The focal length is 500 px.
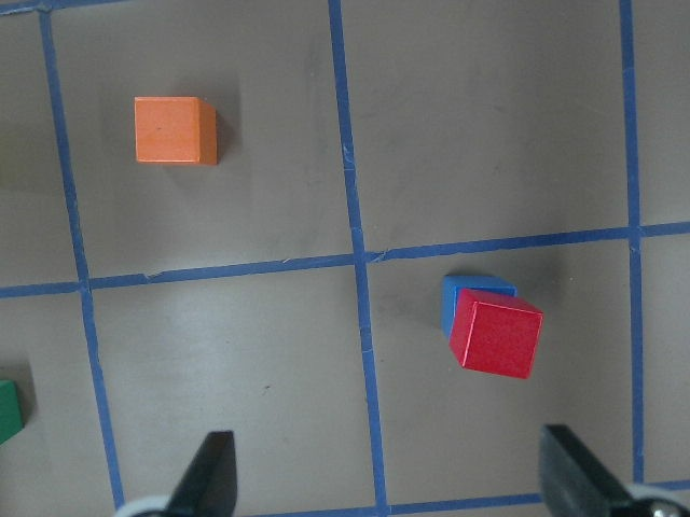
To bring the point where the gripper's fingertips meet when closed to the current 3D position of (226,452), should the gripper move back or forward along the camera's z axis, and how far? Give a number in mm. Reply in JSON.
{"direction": "back", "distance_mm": 24}

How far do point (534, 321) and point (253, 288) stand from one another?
23.5 centimetres

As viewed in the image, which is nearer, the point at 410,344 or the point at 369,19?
the point at 369,19

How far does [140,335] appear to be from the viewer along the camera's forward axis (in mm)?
449

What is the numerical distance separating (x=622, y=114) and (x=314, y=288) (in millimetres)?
301

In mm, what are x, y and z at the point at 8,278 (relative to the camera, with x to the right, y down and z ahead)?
(-307, 21, 444)

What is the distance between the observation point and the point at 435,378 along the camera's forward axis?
0.450 metres

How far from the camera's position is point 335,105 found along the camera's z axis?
421 mm

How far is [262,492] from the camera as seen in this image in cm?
46.6

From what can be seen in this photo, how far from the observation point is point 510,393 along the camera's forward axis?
1.480 feet

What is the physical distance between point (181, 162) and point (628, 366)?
0.420 m

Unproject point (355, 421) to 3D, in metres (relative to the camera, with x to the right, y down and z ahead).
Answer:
(0.003, 0.153, 0.456)

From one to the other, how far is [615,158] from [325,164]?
0.247 metres

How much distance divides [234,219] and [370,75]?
168 millimetres

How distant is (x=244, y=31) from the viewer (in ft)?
1.359

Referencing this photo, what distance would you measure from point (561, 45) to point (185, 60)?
0.313 m

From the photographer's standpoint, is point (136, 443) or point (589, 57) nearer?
point (589, 57)

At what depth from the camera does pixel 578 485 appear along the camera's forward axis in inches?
4.72

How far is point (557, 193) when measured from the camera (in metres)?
0.427

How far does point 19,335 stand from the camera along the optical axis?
1.477 ft

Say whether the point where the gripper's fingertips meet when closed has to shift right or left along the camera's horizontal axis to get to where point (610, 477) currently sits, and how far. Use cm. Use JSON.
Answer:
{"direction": "right", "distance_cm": 4.9}

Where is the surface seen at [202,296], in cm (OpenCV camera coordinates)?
(-13.3, 3.7, 44.3)

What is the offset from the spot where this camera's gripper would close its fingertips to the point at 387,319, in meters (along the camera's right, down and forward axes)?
(0.021, -0.003, 0.284)

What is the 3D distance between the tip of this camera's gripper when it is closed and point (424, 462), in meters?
0.333
